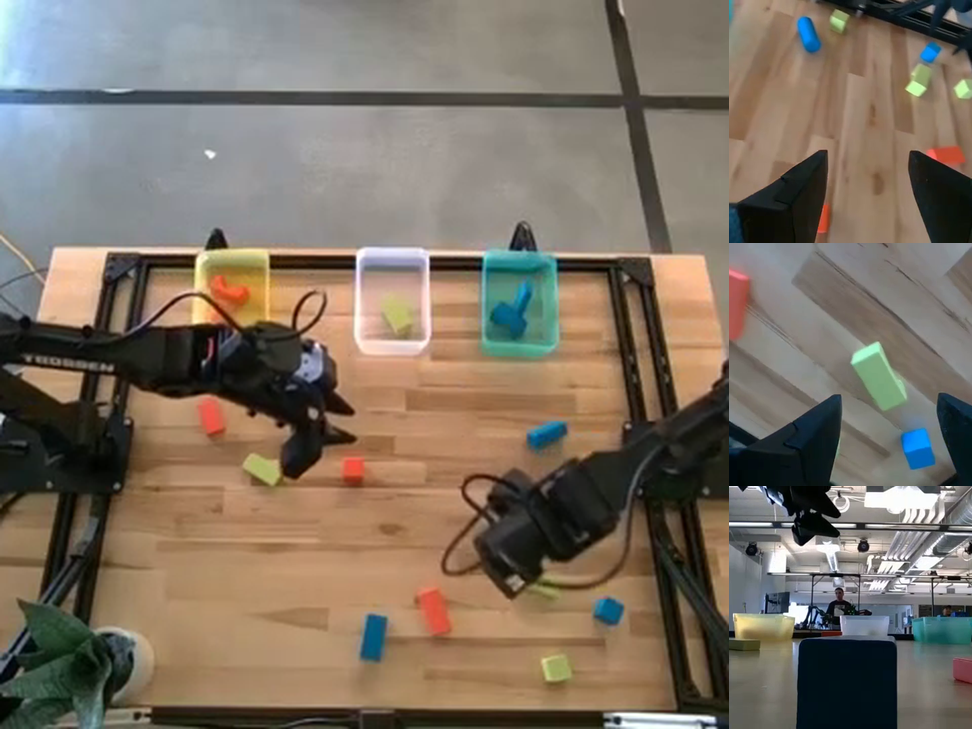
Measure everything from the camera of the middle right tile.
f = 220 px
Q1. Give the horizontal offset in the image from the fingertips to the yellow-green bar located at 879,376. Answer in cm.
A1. The left/right displacement of the yellow-green bar located at 879,376 relative to the tool tip is 0.2 cm to the left.

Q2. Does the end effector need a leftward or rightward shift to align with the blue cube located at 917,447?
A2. For alignment with the blue cube located at 917,447, the direction of travel is right.

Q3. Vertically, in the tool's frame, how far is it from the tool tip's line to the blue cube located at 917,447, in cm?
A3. To line the gripper up with the blue cube located at 917,447 in its own frame, it must move 11.8 cm down.

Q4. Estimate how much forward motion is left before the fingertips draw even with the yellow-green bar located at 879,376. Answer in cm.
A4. In the pointing direction, the distance still to close between the jaws and the yellow-green bar located at 879,376 is 9.5 cm.

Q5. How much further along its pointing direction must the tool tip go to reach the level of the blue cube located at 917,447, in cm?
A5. Depth-wise, along the approach, the blue cube located at 917,447 lies in front of the fingers by 10.3 cm.

